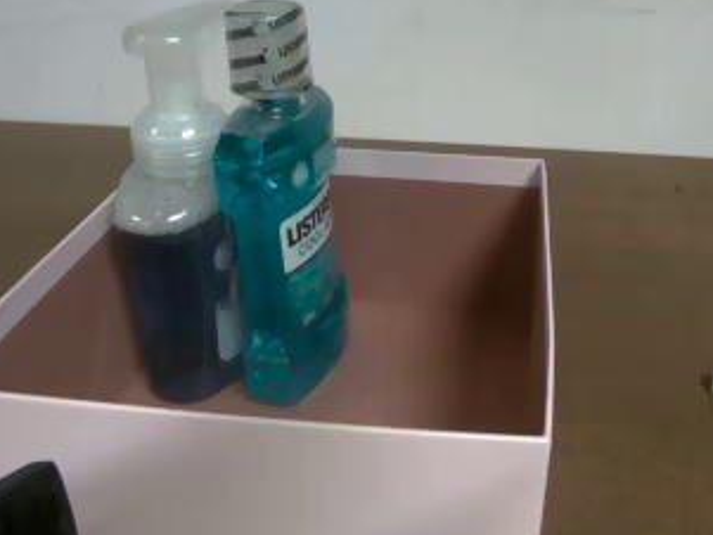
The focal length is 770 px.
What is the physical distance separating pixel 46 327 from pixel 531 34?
41.2cm

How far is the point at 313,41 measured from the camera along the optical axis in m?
0.606

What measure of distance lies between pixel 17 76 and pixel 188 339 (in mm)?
432

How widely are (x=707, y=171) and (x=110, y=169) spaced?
45.9cm

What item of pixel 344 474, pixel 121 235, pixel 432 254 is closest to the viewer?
pixel 344 474

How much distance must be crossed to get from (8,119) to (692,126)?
58.3 cm

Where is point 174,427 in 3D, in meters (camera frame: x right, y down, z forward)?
(-0.052, 0.046, 0.232)

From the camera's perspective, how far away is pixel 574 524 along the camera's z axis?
0.300 meters

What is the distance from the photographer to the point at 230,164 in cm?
30.3

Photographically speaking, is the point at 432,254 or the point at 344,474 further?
the point at 432,254

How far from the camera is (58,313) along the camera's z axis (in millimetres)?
314

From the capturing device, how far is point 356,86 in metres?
0.619

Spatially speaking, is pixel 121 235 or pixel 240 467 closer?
pixel 240 467

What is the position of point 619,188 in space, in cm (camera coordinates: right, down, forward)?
(19.4, -5.8, 54.8)

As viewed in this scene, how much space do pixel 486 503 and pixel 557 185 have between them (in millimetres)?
370

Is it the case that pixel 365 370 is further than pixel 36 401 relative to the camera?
Yes

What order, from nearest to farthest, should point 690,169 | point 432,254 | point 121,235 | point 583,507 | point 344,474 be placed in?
point 344,474
point 583,507
point 121,235
point 432,254
point 690,169

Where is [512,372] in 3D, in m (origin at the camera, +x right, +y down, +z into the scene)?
(0.078, 0.052, 0.378)

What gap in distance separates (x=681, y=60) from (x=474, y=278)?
282 mm

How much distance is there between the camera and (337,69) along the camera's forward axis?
0.614 metres

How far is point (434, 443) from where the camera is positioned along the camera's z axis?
217mm

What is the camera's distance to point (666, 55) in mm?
553

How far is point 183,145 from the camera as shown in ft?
1.038
